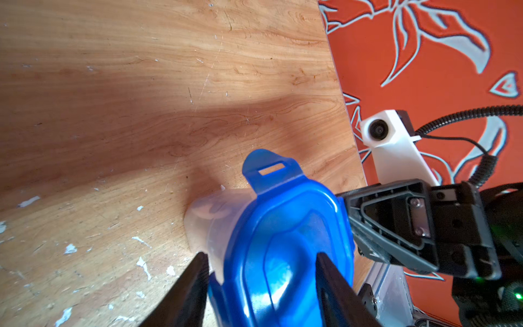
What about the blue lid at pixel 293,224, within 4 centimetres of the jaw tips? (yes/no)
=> yes
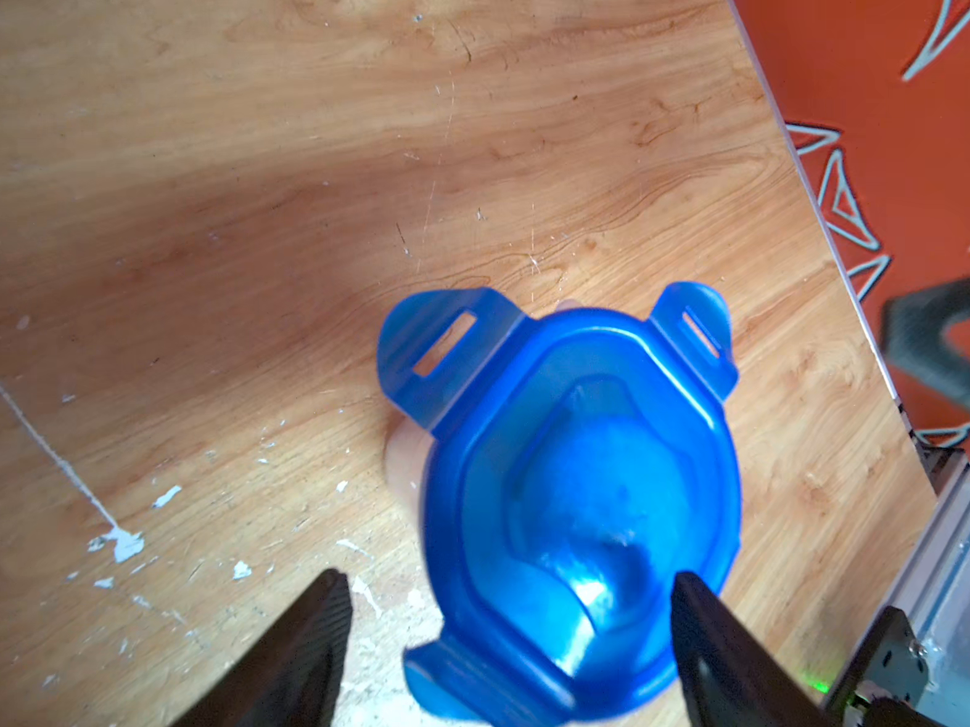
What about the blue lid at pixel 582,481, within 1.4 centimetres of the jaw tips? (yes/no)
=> no
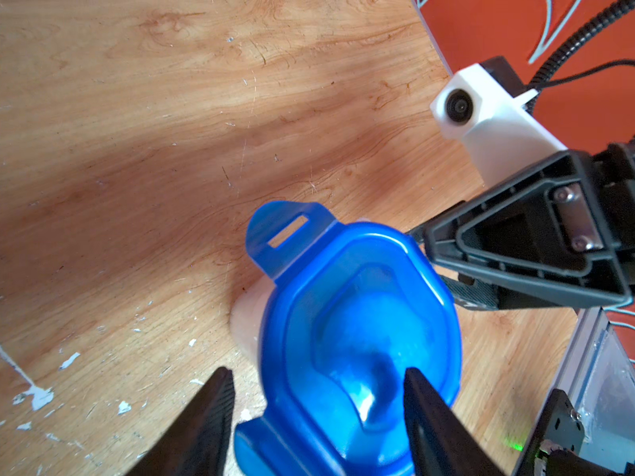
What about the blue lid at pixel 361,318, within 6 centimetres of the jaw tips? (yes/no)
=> yes
